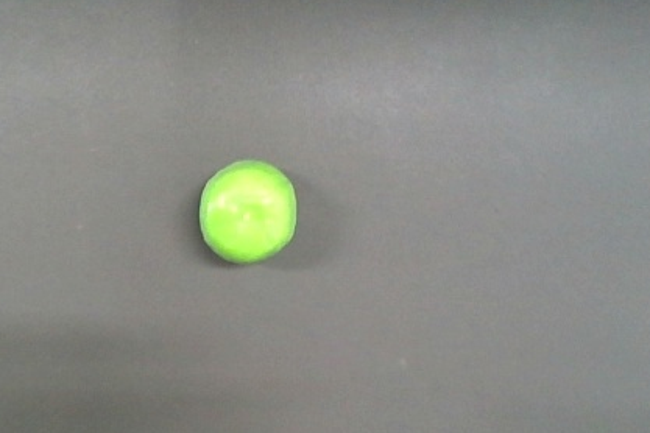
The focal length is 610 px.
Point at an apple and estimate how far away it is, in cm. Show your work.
Pixel: (250, 212)
Endpoints: (247, 161), (247, 264)
Span in pixels = 264 − 161 = 103 px
Real span ≈ 7.1 cm
Distance = focal length × real span ÷ span in pixels = 610 × 7.1 ÷ 103 = 42.0 cm
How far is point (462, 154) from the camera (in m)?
0.476
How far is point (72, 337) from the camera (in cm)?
50.6
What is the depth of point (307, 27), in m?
0.463
